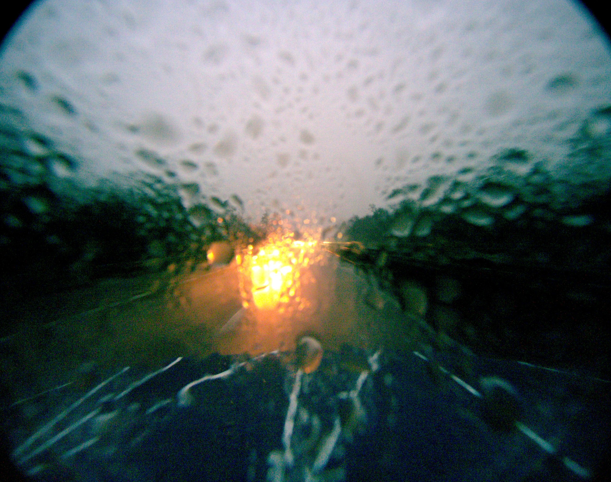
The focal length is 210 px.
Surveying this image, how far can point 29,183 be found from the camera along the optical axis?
13163 mm

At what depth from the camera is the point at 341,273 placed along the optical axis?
10.7 m

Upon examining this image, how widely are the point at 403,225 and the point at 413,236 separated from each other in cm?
516

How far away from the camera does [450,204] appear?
40418 millimetres

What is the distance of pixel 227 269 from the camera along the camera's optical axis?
14348mm

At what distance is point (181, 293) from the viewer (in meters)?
7.50

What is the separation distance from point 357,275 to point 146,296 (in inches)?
329

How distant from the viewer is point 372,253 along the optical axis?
42.0 feet

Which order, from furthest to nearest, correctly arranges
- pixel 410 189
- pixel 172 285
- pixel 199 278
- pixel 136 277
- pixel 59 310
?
1. pixel 410 189
2. pixel 136 277
3. pixel 199 278
4. pixel 172 285
5. pixel 59 310

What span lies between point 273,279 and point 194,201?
6099 cm

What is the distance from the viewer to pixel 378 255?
11.6 meters

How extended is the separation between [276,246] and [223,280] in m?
11.5

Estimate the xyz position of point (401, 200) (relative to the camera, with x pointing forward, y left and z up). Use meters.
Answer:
(77.20, -33.96, 15.30)

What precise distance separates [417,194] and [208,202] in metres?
68.1

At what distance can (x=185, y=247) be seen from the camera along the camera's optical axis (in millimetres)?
35721

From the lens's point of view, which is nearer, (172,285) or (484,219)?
(172,285)

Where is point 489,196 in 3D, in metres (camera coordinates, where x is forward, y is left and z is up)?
(36.07, -30.63, 7.82)

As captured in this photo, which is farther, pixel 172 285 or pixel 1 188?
pixel 1 188

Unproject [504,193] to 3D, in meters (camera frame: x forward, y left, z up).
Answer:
(44.14, -40.64, 10.18)

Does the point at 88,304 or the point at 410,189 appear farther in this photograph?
the point at 410,189

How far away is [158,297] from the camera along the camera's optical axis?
276 inches

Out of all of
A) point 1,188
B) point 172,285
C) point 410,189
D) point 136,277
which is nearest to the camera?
point 172,285

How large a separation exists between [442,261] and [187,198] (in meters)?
65.1
